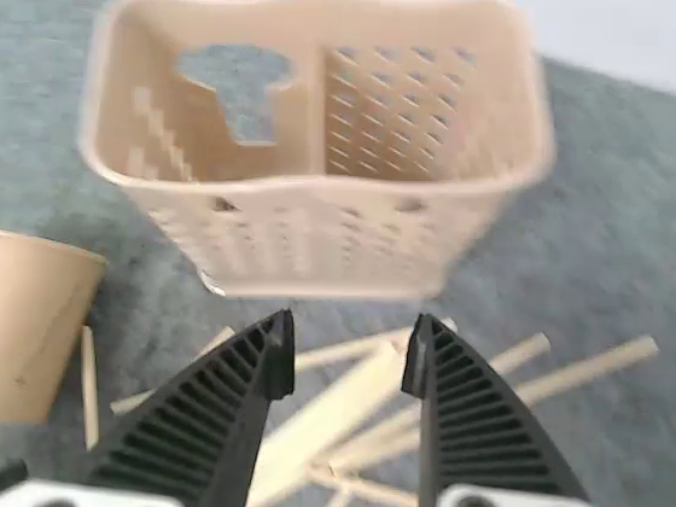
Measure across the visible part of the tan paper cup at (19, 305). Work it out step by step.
Actual size ≈ 9.0 cm
Endpoints: (3, 420), (29, 237)
Size in the image = √((29 − 3)² + (420 − 237)²) = 185 px
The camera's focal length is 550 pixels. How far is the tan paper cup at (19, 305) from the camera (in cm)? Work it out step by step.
Depth = focal length × actual size / size in the image = 550 × 9.0 / 185 = 26.8 cm
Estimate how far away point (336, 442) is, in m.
0.29
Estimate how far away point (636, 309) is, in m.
0.31
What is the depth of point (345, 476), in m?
0.28
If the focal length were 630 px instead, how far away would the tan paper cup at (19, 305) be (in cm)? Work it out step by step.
Depth = focal length × actual size / size in the image = 630 × 9.0 / 185 = 30.6 cm
